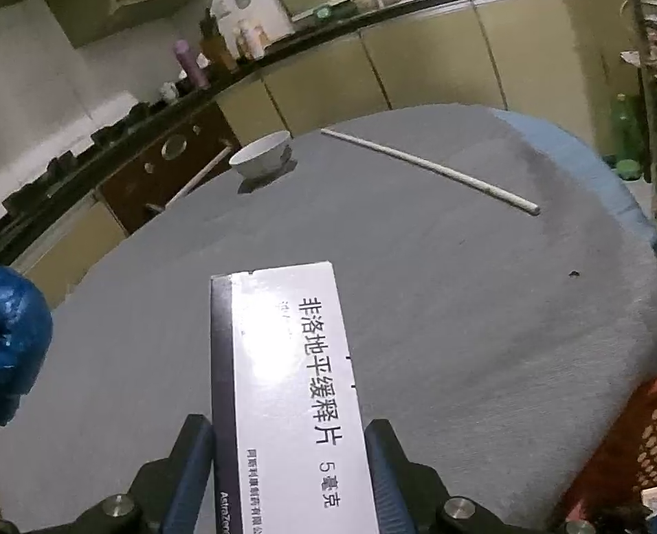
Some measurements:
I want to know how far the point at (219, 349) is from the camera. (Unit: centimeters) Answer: around 13 centimeters
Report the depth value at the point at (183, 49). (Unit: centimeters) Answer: around 148 centimeters
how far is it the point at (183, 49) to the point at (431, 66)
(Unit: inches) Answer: around 38 inches
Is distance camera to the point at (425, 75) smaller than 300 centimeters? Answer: yes
